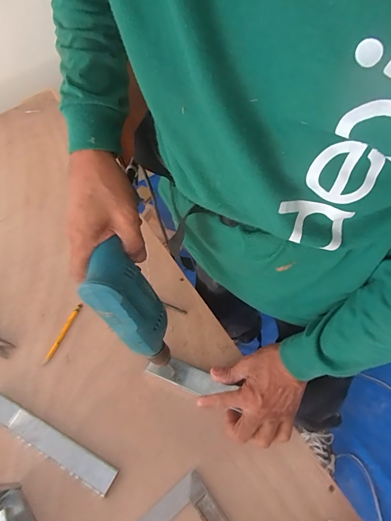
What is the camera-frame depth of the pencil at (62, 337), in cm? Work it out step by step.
Opposite edges: (80, 303), (45, 364)
Actual size across the line of sight ≈ 12.9 cm
Apparent size = √((80 - 45)² + (364 - 303)²) = 70 px
Focal length ≈ 340 px
Distance = focal length · actual size / apparent size = 340 · 12.9 / 70 = 62.7 cm
